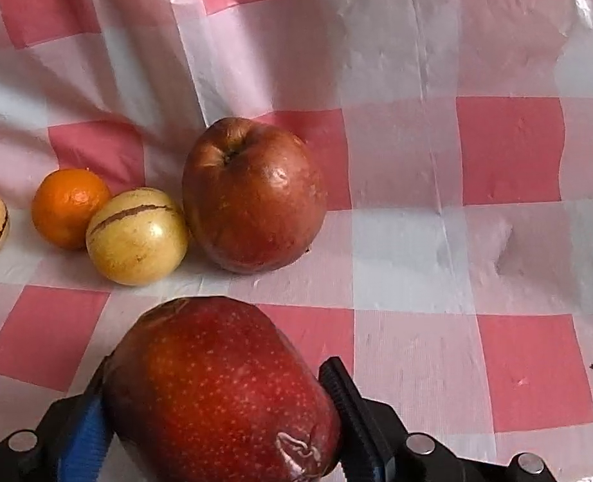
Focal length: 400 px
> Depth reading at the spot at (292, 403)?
The spot at (292, 403) sits about 82 mm away.
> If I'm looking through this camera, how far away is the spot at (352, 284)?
177 mm from the camera.
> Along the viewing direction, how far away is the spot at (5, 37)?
142 mm or so.
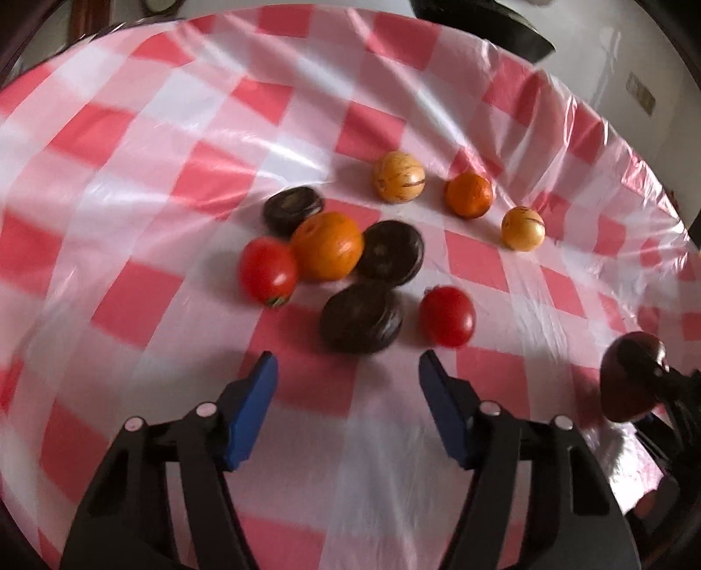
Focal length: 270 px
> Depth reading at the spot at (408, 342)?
The spot at (408, 342) sits about 147 mm away.
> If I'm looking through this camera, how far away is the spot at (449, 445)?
74 mm from the camera.
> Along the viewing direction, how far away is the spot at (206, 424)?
65 mm or so.
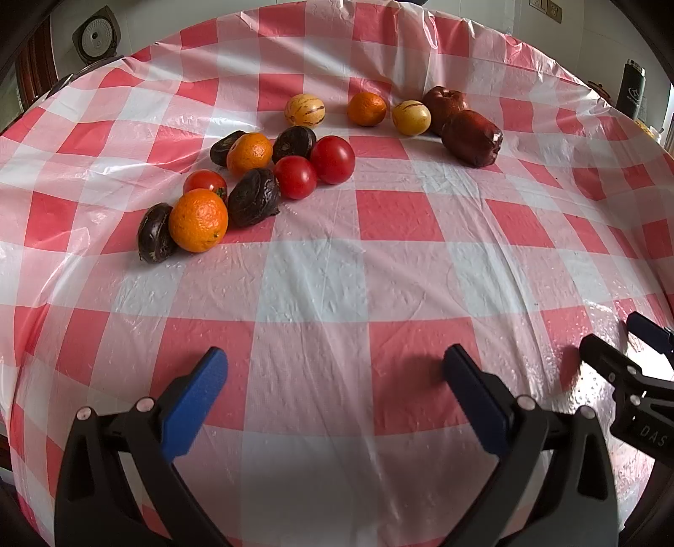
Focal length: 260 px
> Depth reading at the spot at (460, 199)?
The spot at (460, 199) sits about 189 mm away.
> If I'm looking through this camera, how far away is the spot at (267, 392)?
105 mm from the camera.
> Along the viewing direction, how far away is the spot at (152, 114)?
185 mm or so.
